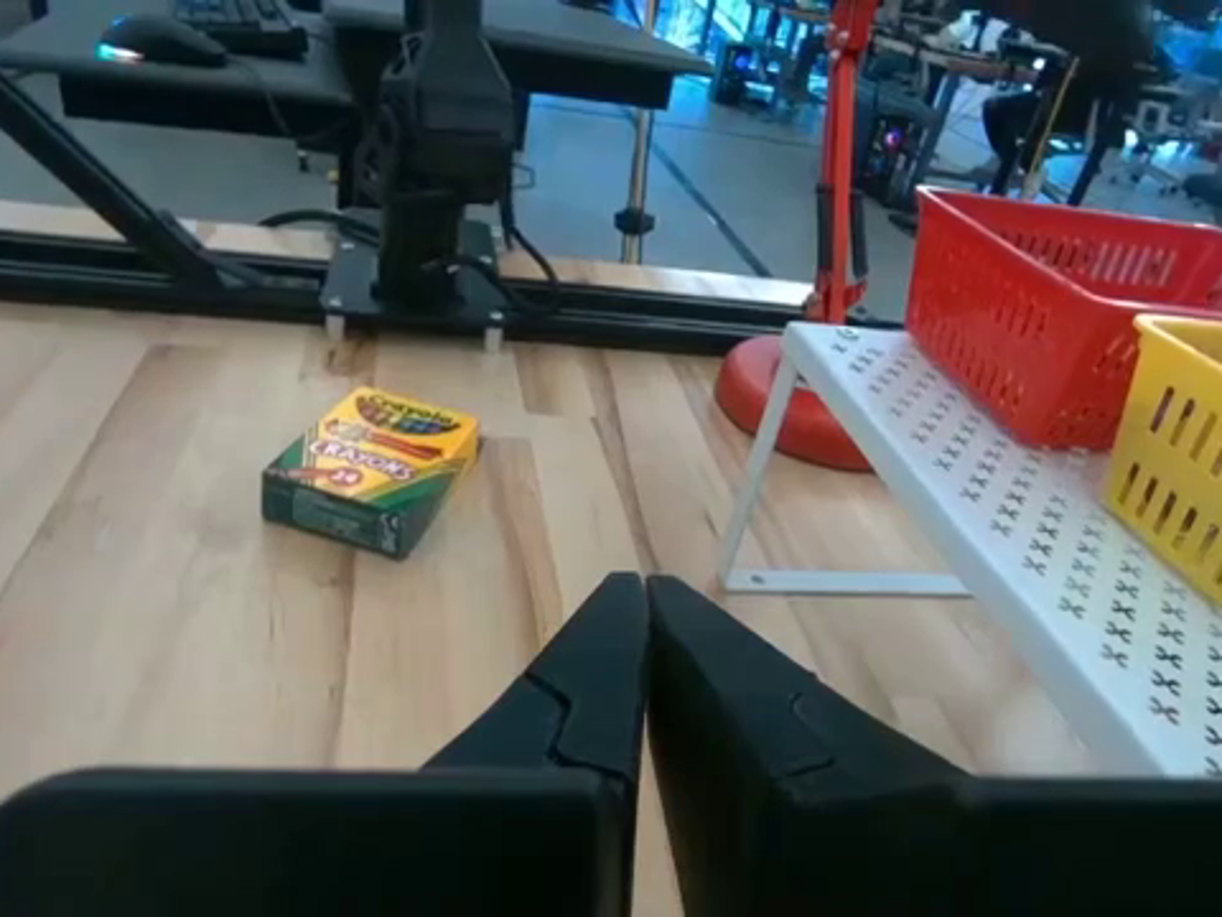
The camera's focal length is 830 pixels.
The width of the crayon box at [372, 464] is 8 centimeters.
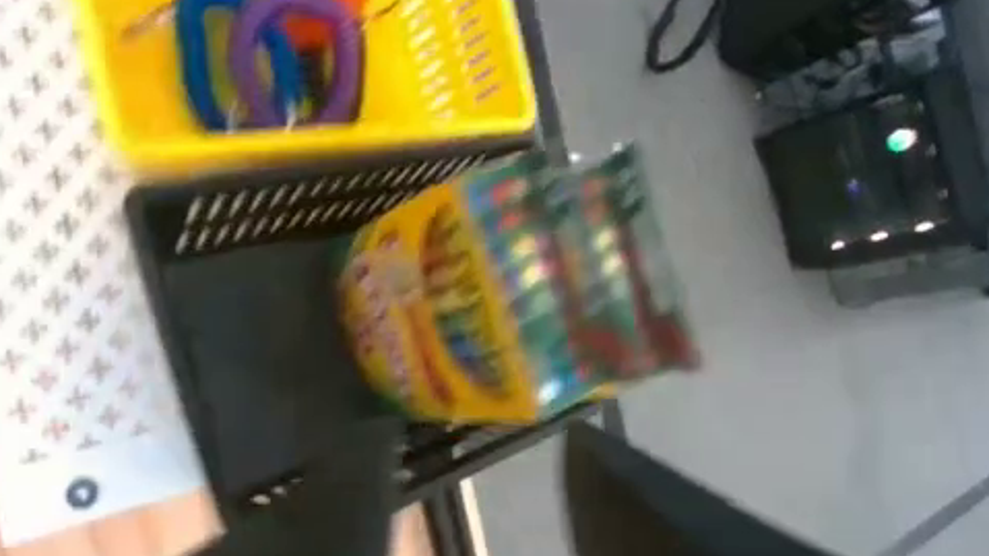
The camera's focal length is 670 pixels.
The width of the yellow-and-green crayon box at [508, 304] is 7 centimeters.
